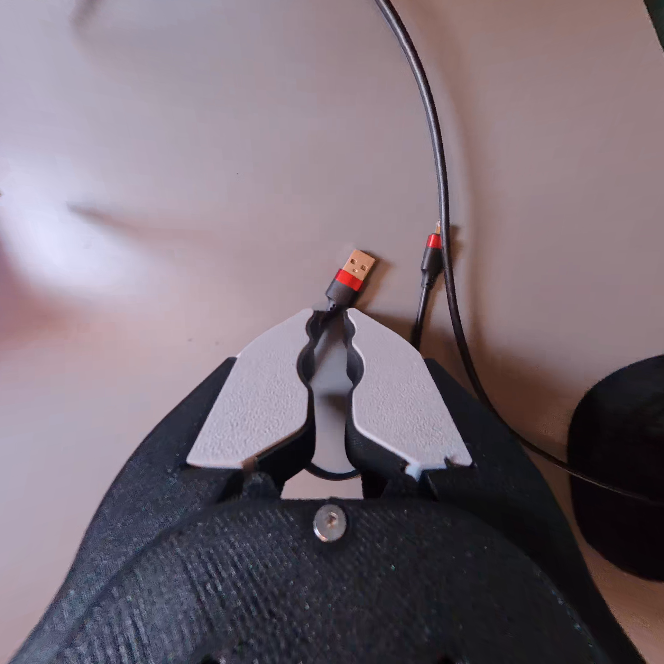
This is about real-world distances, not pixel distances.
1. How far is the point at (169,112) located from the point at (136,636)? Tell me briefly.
About 180 mm apart.
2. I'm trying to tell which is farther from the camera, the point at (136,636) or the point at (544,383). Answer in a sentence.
The point at (544,383) is deeper.
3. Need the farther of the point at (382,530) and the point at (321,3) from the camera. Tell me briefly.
The point at (321,3), by depth.
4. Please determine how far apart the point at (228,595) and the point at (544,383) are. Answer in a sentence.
It's about 174 mm.
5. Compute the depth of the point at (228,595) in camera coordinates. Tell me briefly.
41 mm.
